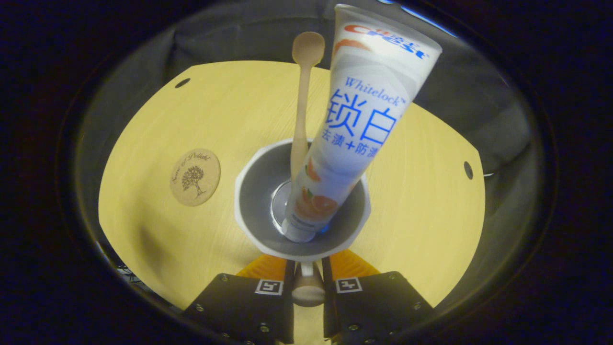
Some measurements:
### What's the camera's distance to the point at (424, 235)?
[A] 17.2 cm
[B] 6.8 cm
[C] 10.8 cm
A

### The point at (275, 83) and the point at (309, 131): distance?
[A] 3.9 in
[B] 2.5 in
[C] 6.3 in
C

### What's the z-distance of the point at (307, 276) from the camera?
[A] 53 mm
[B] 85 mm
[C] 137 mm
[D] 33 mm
B

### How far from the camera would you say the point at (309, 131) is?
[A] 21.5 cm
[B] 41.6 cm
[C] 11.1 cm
A

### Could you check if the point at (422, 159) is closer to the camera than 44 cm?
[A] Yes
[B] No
A

